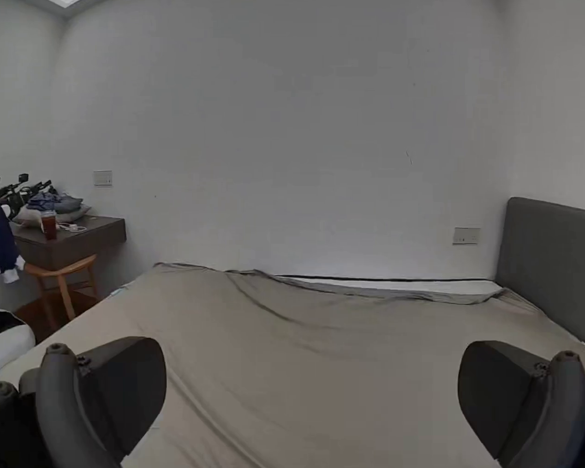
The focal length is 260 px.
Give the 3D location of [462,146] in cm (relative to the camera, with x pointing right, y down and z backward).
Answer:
(87.5, -44.3, -110.8)

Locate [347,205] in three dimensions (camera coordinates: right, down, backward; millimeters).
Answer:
(270, -138, -1260)

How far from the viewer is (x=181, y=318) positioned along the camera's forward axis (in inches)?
36.08

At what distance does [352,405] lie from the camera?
1.847 ft

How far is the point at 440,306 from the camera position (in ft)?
3.367

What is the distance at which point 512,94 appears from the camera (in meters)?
0.966

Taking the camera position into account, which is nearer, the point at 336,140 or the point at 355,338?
the point at 355,338

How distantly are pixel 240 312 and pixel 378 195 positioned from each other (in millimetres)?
834

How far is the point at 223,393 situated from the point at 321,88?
4.199 ft

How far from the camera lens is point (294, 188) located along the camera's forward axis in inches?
49.92

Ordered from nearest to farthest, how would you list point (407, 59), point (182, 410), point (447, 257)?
1. point (182, 410)
2. point (407, 59)
3. point (447, 257)

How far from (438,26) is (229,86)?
1173mm

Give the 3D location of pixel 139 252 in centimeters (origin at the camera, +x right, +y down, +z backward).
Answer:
(-95.8, 12.9, -147.0)

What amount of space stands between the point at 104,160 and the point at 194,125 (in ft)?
2.282

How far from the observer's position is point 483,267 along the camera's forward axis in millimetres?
1264

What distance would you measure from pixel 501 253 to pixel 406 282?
2.035 ft

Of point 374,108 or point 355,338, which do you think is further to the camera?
point 374,108

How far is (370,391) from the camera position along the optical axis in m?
0.605

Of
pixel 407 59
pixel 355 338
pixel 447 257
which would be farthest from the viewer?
pixel 447 257

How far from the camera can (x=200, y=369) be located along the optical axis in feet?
2.201

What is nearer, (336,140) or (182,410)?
(182,410)

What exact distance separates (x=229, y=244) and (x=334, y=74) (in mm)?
1022

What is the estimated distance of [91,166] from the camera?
1.372m
